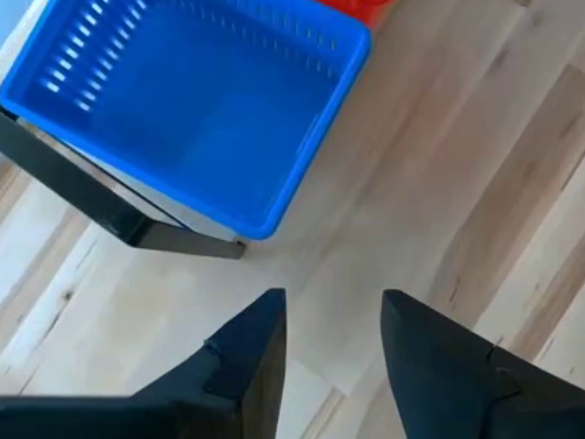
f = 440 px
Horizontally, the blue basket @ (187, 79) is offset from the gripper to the left.
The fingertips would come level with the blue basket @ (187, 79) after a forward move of 7.6 in.
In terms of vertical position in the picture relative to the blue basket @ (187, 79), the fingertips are further down.
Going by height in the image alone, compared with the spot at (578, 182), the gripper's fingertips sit lower.
